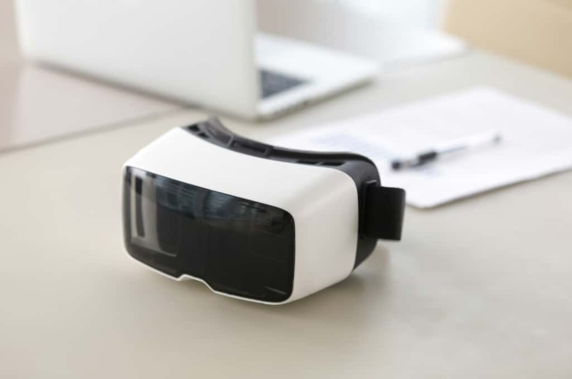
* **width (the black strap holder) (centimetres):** 4
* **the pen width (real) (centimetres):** 1
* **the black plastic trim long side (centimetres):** 19
